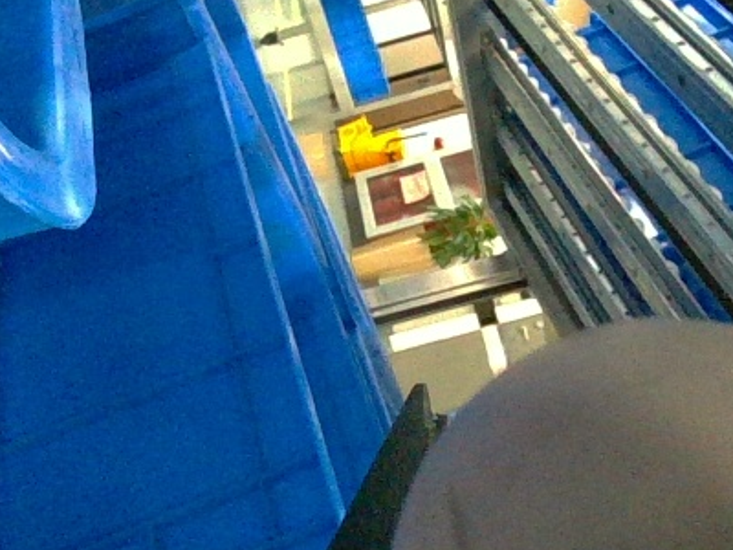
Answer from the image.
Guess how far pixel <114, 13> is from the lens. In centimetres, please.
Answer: 55.9 centimetres
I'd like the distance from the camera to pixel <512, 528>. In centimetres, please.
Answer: 7.3 centimetres
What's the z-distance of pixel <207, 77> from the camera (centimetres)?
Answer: 49.9 centimetres
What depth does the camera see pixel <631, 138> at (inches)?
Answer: 27.1 inches
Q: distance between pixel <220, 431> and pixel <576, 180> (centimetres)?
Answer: 67.2 centimetres
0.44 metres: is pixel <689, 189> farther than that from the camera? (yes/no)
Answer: yes
